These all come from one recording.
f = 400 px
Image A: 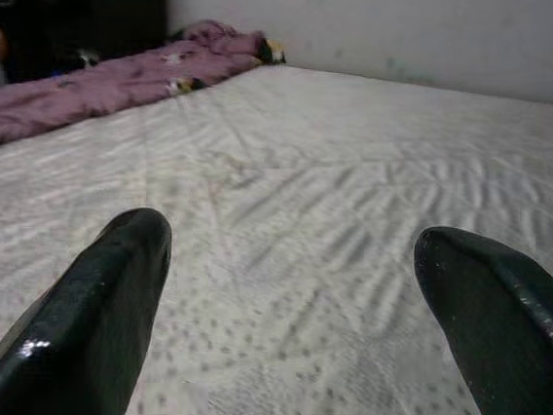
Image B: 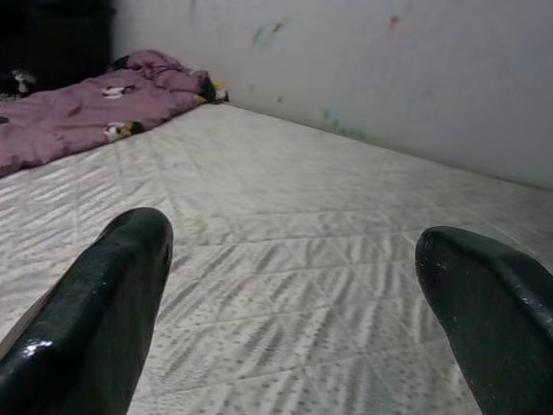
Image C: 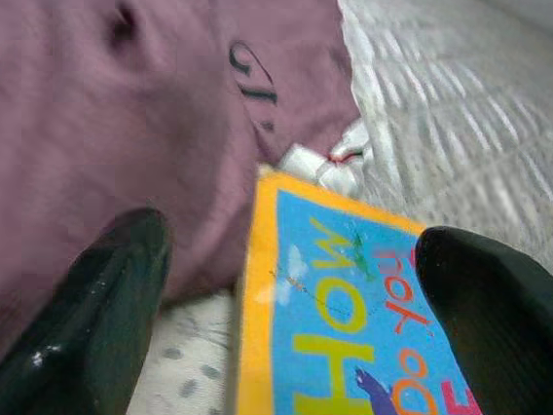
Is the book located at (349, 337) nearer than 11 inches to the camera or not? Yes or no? yes
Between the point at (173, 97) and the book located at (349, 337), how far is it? 5.4 inches
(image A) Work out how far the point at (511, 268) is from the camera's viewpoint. 2.8 inches
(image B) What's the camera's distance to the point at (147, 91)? 54.6 inches
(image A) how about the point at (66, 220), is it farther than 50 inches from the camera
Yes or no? no
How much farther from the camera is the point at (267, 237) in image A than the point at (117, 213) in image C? 15.7 inches
